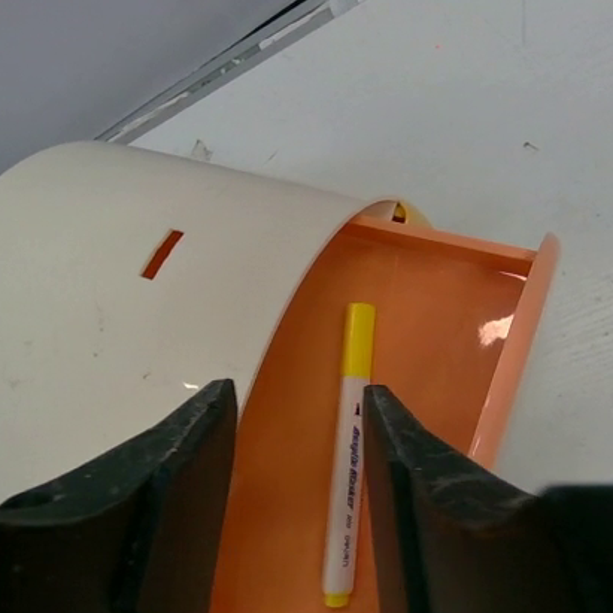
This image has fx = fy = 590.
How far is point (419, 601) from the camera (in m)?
0.07
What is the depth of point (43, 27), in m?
0.43
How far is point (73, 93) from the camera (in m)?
0.50
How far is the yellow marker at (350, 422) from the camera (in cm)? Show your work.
Actual size ≈ 12.3 cm
Edges: (335, 607), (361, 303)
Size in pixels = √((361 - 335)² + (607 - 303)²) = 305 px
Distance = focal length · actual size / size in pixels = 590 · 12.3 / 305 = 23.8 cm
